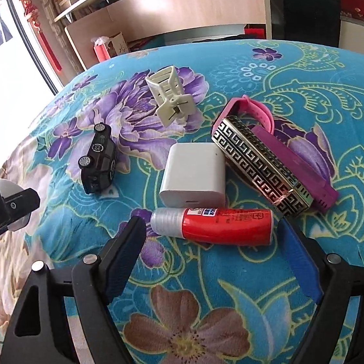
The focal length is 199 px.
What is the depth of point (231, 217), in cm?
10.6
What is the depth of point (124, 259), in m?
0.080
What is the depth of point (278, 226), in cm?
10.5
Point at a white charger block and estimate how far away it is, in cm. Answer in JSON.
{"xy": [193, 175], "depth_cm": 12.2}
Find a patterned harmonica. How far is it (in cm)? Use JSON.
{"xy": [261, 167], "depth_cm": 11.8}
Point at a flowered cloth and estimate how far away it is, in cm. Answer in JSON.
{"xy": [211, 283], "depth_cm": 10.1}
